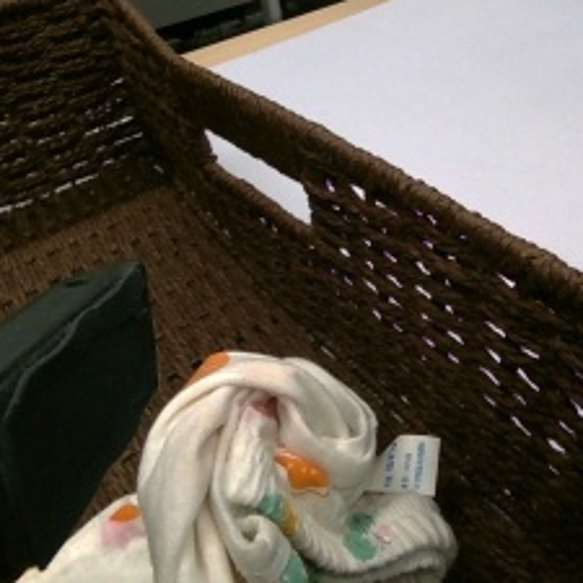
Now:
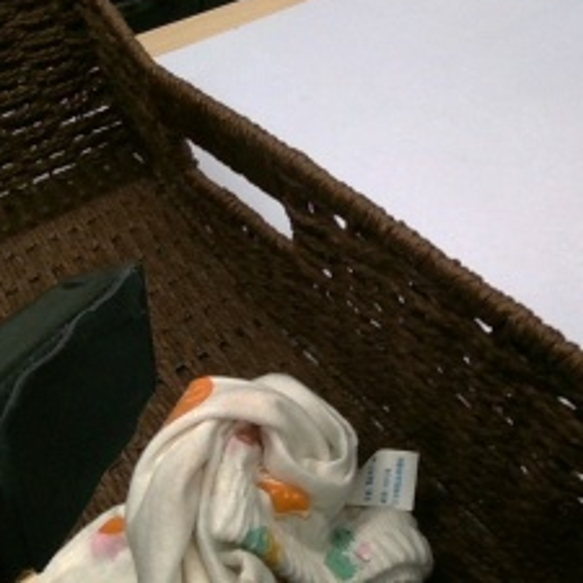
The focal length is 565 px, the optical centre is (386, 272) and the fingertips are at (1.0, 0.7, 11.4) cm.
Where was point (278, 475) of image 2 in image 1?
[295, 449]
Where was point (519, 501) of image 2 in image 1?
[547, 480]
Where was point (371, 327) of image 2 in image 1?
[390, 306]
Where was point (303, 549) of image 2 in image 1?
[321, 529]
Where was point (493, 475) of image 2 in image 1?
[518, 454]
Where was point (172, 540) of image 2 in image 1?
[185, 498]
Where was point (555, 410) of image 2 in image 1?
out of view
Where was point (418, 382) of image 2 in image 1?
[439, 359]
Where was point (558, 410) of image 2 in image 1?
out of view
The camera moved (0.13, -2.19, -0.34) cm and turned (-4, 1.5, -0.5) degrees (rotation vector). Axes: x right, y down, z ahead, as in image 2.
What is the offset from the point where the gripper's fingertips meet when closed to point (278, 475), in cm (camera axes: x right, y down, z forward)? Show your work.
Match in image 1: (295, 449)
Lens distortion: small
Without the rotation = (295, 449) rotated by (4, -1.5, 0.5) degrees = (280, 406)
Disparity in y = 406 - 475 = -69 px
Pixels from centre = 406 - 272 = 134 px
Depth = (focal length × move down - pixels from centre × move ahead) / disparity = (565 × (-2.19) - 134 × (-0.34)) / (-69) = (-1237.35 - (-45.56)) / (-69) = -1191.79 / (-69) = 17.3 cm
Right of the camera = (x - centre x) × depth / focal length = (278 - 386) × 17.3 / 565 = -3.3 cm
Down from the camera = (y - centre y) × depth / focal length = (475 - 272) × 17.3 / 565 = 6.2 cm
Offset = (right, down, depth) - fingertips = (-3.3, 6.2, 17.3) - (1.0, 0.7, 11.4) = (-4.3, 5.5, 5.9) cm
Between the fingers? no
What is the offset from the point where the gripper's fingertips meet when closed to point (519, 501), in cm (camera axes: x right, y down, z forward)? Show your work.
Match in image 1: (547, 480)
Lens distortion: small
Without the rotation = (547, 480) rotated by (4, -1.5, 0.5) degrees = (526, 436)
Disparity in y = 436 - 501 = -65 px
Pixels from centre = 436 - 272 = 164 px
Depth = (focal length × move down - pixels from centre × move ahead) / disparity = (565 × (-2.19) - 164 × (-0.34)) / (-65) = (-1237.35 - (-55.76)) / (-65) = -1181.59 / (-65) = 18.2 cm
Right of the camera = (x - centre x) × depth / focal length = (519 - 386) × 18.2 / 565 = 4.3 cm
Down from the camera = (y - centre y) × depth / focal length = (501 - 272) × 18.2 / 565 = 7.4 cm
Offset = (right, down, depth) - fingertips = (4.3, 7.4, 18.2) - (1.0, 0.7, 11.4) = (3.3, 6.7, 6.8) cm
Between the fingers? no
